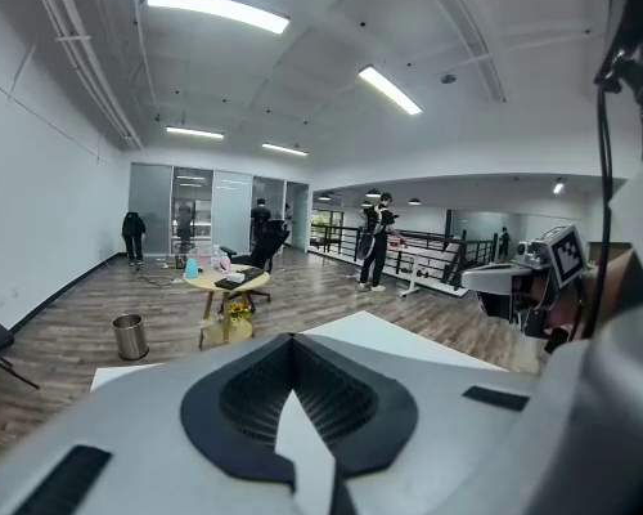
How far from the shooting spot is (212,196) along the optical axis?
452.8 cm

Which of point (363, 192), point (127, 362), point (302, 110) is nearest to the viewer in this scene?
point (127, 362)

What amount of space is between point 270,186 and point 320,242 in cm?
238.8

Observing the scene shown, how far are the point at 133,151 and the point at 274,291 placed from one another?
495.5 centimetres

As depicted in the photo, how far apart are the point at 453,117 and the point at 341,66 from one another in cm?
221.0

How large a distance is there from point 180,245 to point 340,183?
15.459 feet

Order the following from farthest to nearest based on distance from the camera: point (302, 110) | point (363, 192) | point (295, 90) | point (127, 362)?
1. point (363, 192)
2. point (302, 110)
3. point (295, 90)
4. point (127, 362)

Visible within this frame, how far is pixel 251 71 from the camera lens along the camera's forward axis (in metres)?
2.392

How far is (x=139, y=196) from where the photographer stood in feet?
11.172

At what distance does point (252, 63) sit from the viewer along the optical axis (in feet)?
7.211

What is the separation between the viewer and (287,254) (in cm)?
599.8

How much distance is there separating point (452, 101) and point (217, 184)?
18.446 ft

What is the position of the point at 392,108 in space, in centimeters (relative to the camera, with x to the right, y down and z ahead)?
(163.2, -310.4, 344.7)

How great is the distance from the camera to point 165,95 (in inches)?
99.00

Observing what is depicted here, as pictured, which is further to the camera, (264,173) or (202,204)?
(264,173)

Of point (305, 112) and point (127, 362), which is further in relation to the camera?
point (305, 112)

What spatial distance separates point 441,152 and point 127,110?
21.555 feet

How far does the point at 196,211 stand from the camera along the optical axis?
436.9 centimetres

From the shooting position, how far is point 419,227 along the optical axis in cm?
548.3

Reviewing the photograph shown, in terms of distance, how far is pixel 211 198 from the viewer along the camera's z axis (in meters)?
4.532

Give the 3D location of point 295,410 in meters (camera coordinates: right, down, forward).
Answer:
(-0.042, 0.302, 0.334)

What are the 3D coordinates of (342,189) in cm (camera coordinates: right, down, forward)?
(64.2, -193.1, 543.1)
